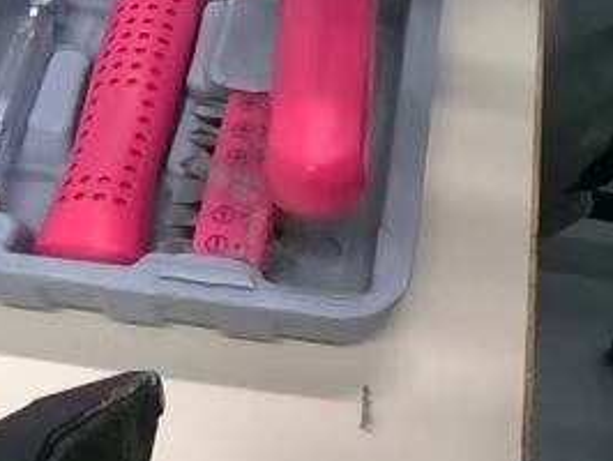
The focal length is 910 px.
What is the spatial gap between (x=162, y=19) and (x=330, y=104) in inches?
2.86

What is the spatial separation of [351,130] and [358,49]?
0.02 metres

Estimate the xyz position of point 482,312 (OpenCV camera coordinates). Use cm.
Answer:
(4.3, 2.0, 21.9)

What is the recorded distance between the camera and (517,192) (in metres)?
0.24

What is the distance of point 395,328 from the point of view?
21.4cm

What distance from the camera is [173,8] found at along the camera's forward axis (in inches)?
9.44

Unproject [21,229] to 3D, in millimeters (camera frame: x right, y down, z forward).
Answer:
(-62, 0, 208)

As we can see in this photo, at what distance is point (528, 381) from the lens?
211 mm

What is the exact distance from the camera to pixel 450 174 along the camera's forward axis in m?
0.24

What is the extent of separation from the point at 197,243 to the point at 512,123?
96 millimetres

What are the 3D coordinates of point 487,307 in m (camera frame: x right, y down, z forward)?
(0.044, 0.019, 0.220)

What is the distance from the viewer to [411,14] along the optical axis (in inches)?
9.42

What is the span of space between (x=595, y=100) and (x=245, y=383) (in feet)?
0.80

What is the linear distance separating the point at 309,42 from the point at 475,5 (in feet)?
0.31

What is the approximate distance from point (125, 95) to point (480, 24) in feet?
0.34

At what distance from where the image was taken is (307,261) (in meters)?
0.22

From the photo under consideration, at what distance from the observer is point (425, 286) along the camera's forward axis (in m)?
0.22

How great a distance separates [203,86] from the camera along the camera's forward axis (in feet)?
0.76
